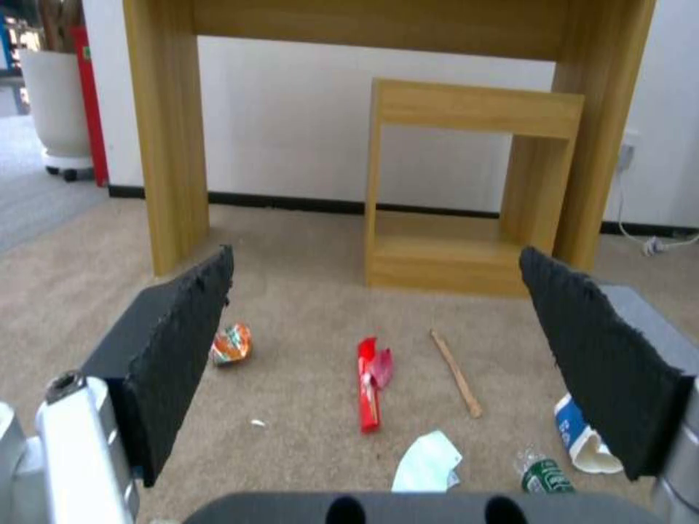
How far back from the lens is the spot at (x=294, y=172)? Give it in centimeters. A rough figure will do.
around 165 centimeters

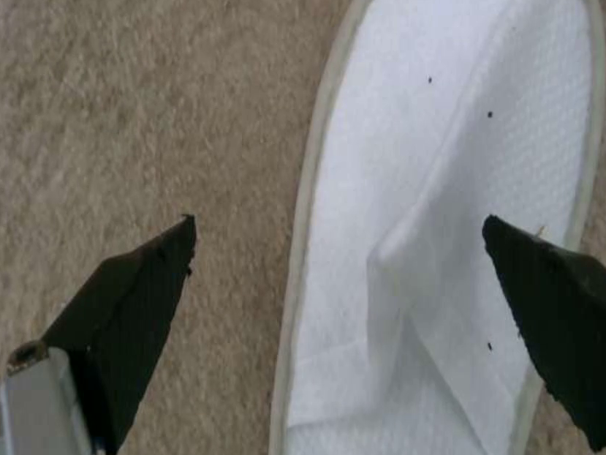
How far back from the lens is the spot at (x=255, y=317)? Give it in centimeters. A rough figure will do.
around 15 centimeters

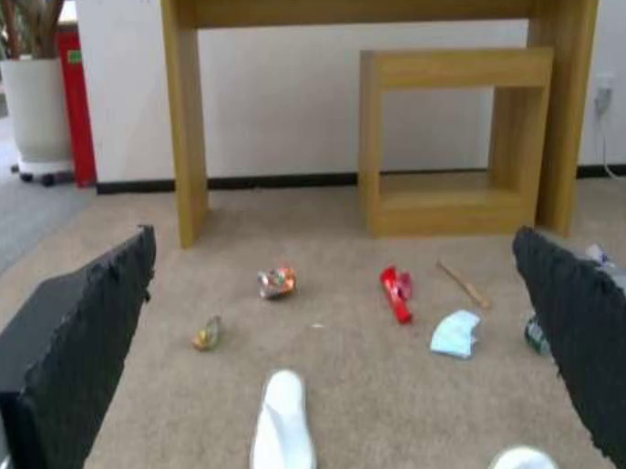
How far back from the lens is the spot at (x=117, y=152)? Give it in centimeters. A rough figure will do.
around 204 centimeters

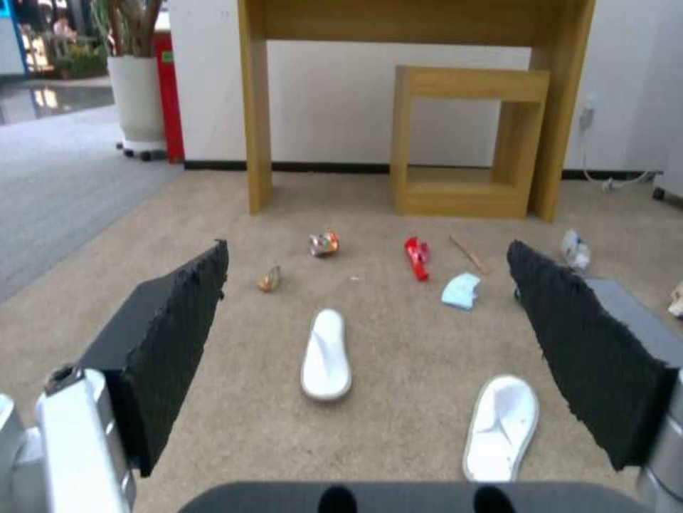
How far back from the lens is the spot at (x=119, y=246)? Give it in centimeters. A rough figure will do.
around 125 centimeters

